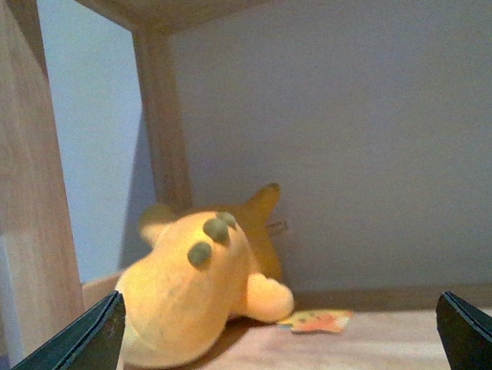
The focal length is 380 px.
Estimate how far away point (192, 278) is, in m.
0.289
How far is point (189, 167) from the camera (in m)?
0.548
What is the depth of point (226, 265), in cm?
31.1
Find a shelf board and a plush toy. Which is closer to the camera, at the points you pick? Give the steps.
Shelf board: pixel (167, 10), depth ~ 46.5 cm
Plush toy: pixel (210, 271), depth ~ 29.7 cm
Comparison: 29.7 < 46.5
Closer to the camera: plush toy
